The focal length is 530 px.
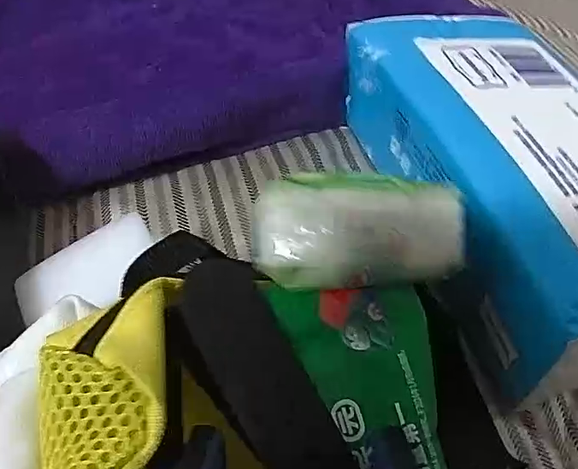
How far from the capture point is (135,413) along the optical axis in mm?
95

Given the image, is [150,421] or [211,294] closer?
[150,421]

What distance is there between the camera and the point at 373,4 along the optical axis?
0.308 meters

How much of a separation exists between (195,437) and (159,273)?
0.051m

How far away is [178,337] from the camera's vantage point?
0.400 ft

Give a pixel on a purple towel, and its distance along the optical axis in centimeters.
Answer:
[150, 59], 28.5 centimeters

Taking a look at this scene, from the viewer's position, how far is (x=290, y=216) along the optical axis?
0.129 m

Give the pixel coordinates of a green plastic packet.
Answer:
[383, 398]

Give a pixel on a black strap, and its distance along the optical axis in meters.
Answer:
[256, 366], 0.118 meters

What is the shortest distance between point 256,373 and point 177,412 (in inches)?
0.80

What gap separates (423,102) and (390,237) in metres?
0.067

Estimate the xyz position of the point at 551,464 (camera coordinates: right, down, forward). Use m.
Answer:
(0.089, 0.075, 0.148)

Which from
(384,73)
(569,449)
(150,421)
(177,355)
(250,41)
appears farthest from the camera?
(250,41)

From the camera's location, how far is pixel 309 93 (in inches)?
8.99

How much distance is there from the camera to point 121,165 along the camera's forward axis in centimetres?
21.8

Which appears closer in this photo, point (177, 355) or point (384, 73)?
point (177, 355)

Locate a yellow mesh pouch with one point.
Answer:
(100, 425)

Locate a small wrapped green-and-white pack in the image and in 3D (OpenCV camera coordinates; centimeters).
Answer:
[356, 228], at (1.6, -0.2, 12.8)

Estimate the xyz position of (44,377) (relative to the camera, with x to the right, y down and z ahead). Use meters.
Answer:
(-0.055, 0.030, 0.105)

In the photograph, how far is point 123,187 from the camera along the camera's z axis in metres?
0.228

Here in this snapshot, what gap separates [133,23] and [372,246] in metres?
0.271

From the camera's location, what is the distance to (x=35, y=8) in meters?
0.323
